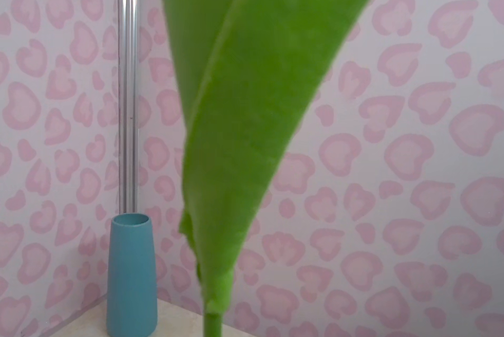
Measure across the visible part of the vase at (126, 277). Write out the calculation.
Physical size ≈ 8.6 cm
Opposite edges: (108, 277), (155, 277)
Size in the image = 155 − 108 = 47 px
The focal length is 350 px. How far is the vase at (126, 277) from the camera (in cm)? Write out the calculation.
Depth = focal length × physical size / size in the image = 350 × 8.6 / 47 = 64.0 cm
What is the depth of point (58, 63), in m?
0.647
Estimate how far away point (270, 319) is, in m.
0.769
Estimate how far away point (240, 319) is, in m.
0.805
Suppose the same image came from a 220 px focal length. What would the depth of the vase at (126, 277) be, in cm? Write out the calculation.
Depth = focal length × physical size / size in the image = 220 × 8.6 / 47 = 40.3 cm
